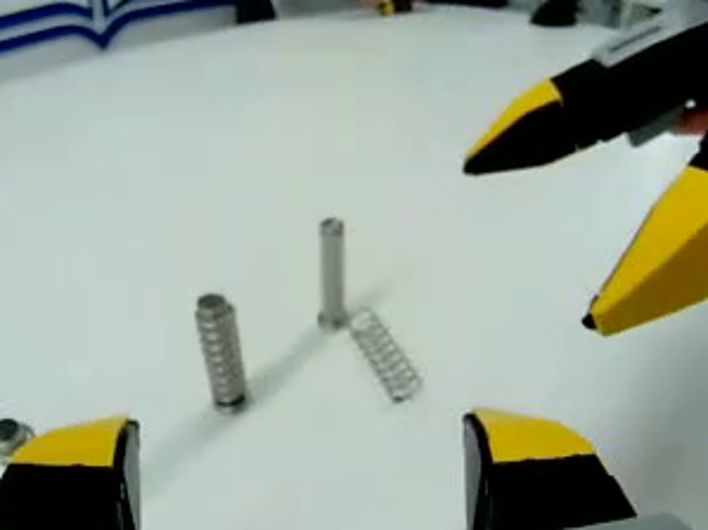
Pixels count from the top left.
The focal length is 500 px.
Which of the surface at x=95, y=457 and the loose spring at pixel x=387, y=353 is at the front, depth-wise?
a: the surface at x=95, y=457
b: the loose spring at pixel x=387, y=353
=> a
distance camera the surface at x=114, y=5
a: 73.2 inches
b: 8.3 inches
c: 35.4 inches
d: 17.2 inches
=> a
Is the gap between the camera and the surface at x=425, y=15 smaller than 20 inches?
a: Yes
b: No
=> b
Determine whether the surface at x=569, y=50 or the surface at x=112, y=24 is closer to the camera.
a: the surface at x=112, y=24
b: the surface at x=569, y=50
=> b
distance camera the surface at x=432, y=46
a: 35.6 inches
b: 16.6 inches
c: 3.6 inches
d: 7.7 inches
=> a
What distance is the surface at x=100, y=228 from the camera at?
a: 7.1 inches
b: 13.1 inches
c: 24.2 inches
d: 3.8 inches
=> b
